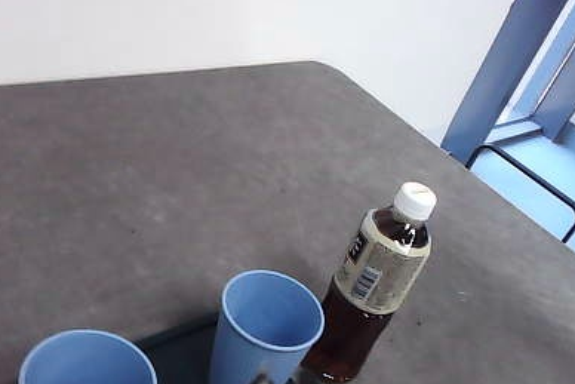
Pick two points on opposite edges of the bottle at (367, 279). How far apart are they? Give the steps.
Real size ≈ 6.0 cm
Endpoints: (341, 266), (403, 298)
Size in pixels = √((403 - 341)² + (298 - 266)²) = 70 px
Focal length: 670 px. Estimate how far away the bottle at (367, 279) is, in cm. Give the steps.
Depth = focal length · real size / size in pixels = 670 · 6.0 / 70 = 57.4 cm
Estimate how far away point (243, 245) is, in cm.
76.4
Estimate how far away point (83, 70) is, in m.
0.920
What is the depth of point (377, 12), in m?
1.296
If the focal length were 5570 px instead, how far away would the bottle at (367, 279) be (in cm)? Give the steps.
Depth = focal length · real size / size in pixels = 5570 · 6.0 / 70 = 477.4 cm
